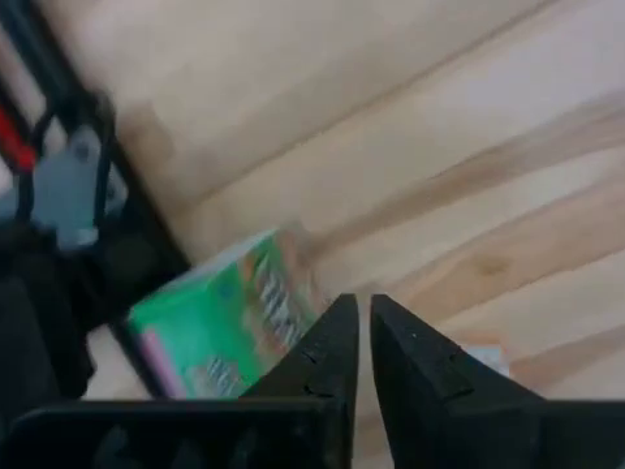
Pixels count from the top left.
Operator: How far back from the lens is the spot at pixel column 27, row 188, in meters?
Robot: approximately 0.255 m
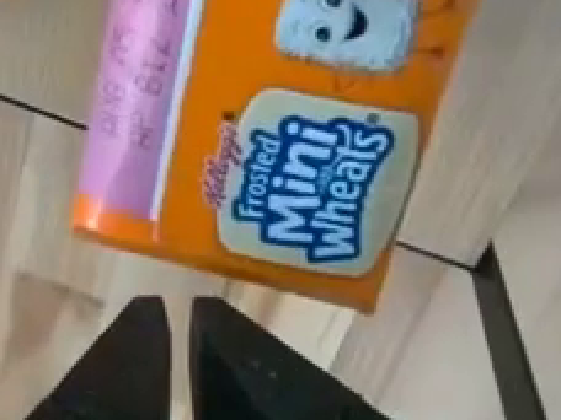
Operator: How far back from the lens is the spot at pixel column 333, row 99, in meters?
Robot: approximately 0.093 m
